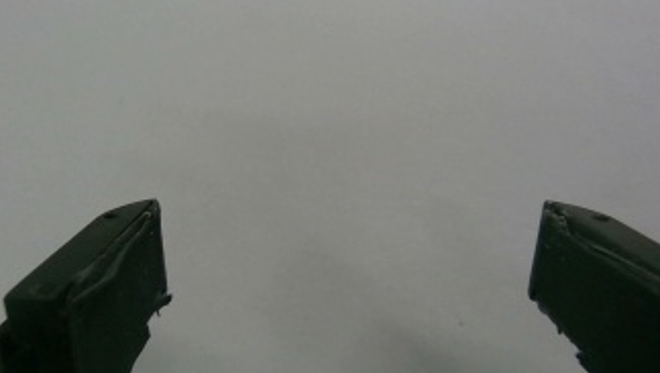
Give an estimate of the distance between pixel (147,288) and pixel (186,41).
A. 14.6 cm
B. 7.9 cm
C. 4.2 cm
A.
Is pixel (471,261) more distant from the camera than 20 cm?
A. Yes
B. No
B.
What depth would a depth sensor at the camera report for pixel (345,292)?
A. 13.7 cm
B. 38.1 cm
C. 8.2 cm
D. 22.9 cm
A.
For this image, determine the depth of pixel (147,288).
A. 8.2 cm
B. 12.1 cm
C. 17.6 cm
A.
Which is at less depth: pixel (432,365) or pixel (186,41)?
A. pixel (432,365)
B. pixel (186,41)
A.
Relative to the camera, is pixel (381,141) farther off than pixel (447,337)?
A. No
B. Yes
B.
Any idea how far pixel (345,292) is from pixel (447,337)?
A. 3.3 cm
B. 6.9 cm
A.
